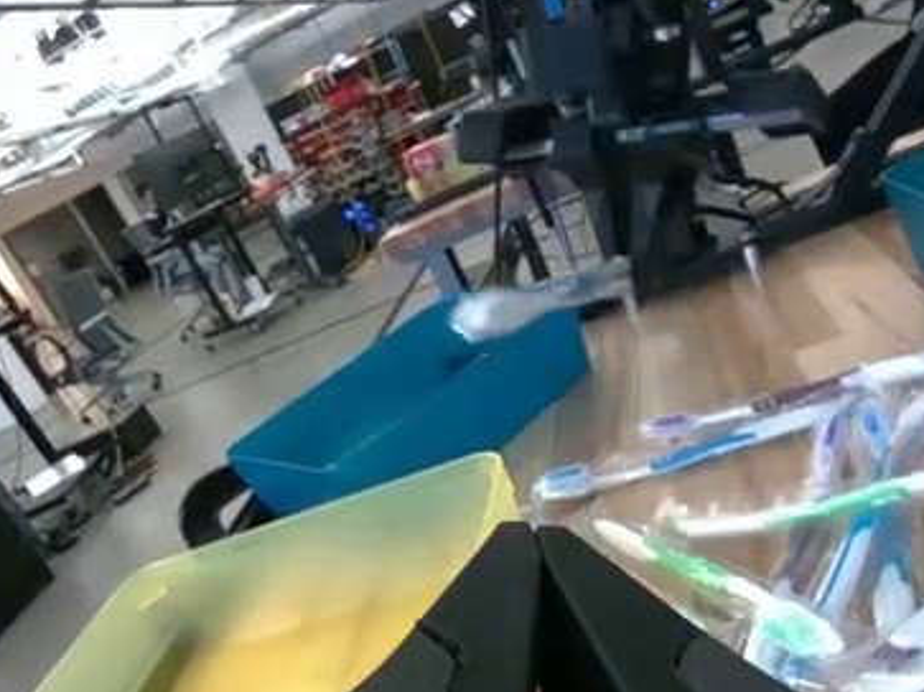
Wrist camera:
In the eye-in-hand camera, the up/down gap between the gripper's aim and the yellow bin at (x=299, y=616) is two hundred twenty-nine millimetres down.
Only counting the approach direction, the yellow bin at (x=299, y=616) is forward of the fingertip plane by three hundred forty-eight millimetres.
